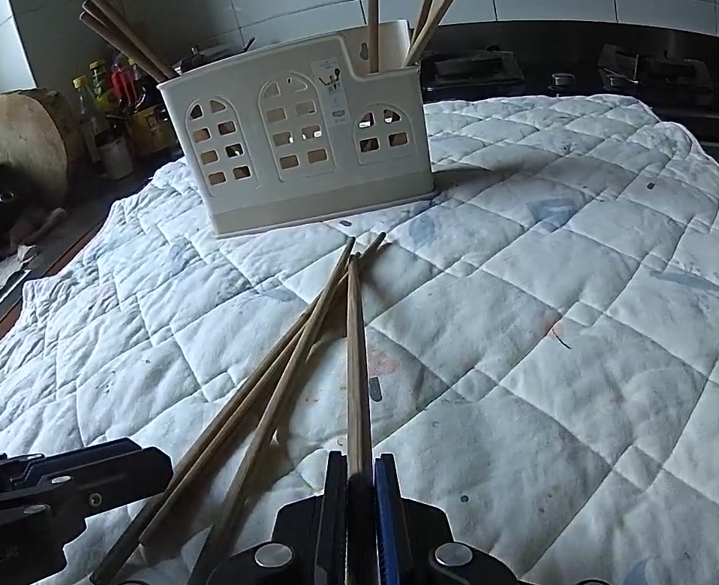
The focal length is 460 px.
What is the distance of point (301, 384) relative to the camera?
0.21 metres

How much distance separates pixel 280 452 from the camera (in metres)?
0.18

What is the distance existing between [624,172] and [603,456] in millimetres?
297

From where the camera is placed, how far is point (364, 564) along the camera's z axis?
0.09 m

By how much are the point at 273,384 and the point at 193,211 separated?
1.037ft

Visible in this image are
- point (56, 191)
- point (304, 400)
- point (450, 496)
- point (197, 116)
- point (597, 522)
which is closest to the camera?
point (597, 522)

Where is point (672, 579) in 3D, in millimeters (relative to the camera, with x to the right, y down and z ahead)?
(102, 87, 101)

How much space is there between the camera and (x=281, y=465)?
17.7 centimetres

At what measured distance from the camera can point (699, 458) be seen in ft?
0.44

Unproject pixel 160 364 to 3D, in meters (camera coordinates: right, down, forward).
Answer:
(-0.117, 0.040, 0.251)

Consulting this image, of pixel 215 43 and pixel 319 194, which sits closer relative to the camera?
pixel 319 194

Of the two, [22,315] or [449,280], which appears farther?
[22,315]

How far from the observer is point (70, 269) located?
16.25 inches

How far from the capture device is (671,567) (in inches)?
4.11

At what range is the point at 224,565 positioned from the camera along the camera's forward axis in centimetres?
6.9

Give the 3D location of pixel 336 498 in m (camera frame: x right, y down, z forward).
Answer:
(-0.005, 0.045, 0.095)

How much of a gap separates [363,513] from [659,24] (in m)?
1.36

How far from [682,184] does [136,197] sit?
23.89 inches

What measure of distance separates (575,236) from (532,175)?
0.11 m

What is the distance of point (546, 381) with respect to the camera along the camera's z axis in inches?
7.28

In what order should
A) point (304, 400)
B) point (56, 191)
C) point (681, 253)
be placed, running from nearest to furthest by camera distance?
1. point (304, 400)
2. point (681, 253)
3. point (56, 191)

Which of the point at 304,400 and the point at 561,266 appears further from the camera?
the point at 561,266

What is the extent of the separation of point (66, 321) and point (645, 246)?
0.44 metres
